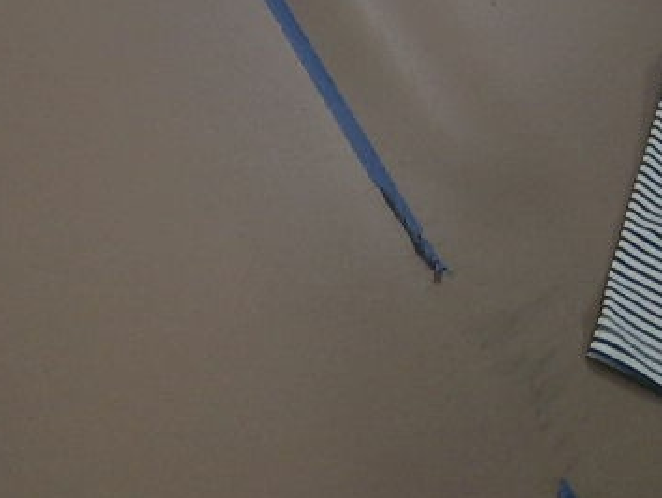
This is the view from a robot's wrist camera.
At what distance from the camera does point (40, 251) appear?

Roughly 33.3 centimetres.

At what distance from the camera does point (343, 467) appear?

Roughly 32.5 centimetres.

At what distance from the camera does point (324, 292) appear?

Roughly 35.6 centimetres.

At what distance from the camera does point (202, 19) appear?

Roughly 40.5 centimetres.

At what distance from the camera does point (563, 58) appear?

Roughly 45.0 centimetres.

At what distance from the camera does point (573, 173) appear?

Roughly 41.8 centimetres.

